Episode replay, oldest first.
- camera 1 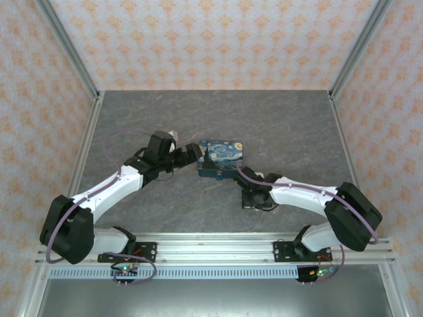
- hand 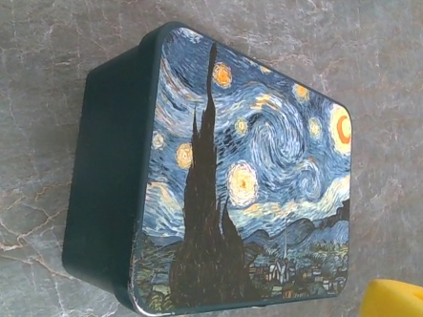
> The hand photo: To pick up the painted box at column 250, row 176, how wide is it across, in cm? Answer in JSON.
{"answer_cm": 12.8}
